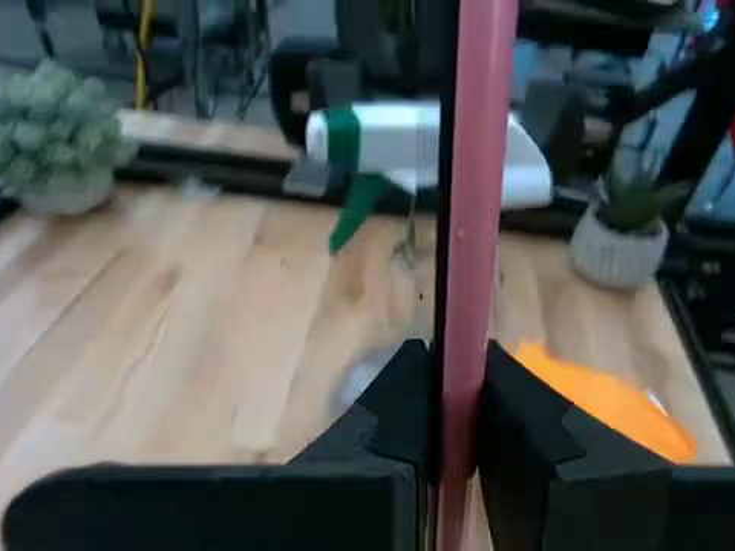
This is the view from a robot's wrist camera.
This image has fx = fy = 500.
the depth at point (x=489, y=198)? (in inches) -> Around 2.8 in
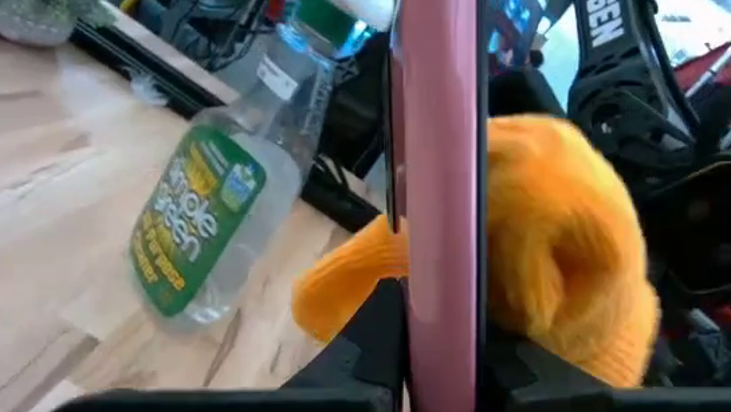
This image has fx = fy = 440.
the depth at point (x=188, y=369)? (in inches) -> Around 11.5 in
